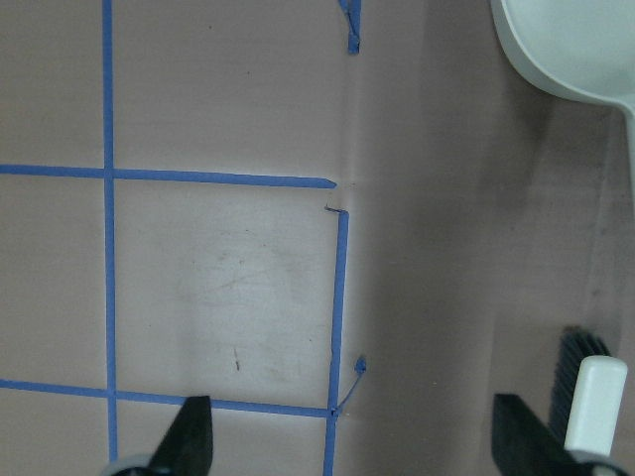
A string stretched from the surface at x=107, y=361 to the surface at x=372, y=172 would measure 34.5 cm.
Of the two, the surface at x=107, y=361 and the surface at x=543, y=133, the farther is the surface at x=107, y=361.
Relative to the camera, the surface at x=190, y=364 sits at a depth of 48.7 cm.
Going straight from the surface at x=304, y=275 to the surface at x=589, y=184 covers 28.3 cm.
